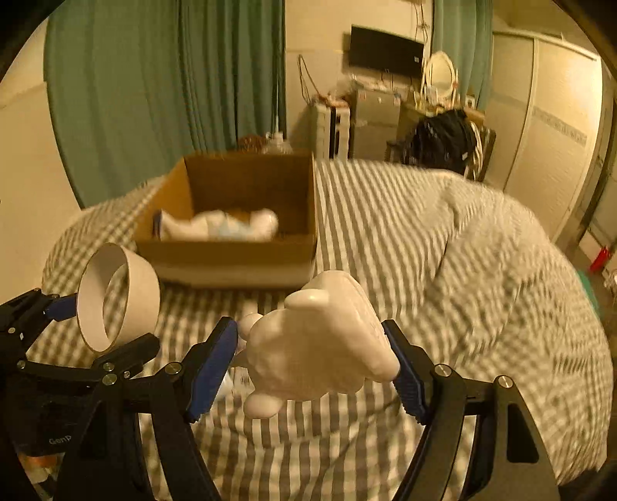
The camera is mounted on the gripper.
Operator: What is the depth value of the grey-and-white striped cover at (424,231)?
1. 76 cm 2. 152 cm 3. 38 cm
Robot: 3
Operator: Say whether the white glossy figurine at (316,346) is located less than 4.4 cm from the camera that shot this.
1. No 2. Yes
Robot: 1
Operator: How far back from the lens is point (416,259)?
1. 18 cm 2. 34 cm 3. 65 cm 4. 124 cm
Robot: 2
Operator: Point (239,135): less than 100 cm from camera?
1. Yes 2. No
Robot: 2
Operator: Please compare point (458,332) and point (358,180) and say which is nearer to the camera.
1. point (458,332) 2. point (358,180)
Robot: 1
Operator: nearer the camera? point (473,284) or point (220,132)
1. point (473,284) 2. point (220,132)
Robot: 1
Operator: how far away is point (256,74) from the camera in this shot
1. 167 cm 2. 271 cm
Robot: 1
Operator: Now find how far the grey-and-white striped cover at (424,231) is from the white glossy figurine at (316,346).
1. 66 cm 2. 37 cm
Robot: 2
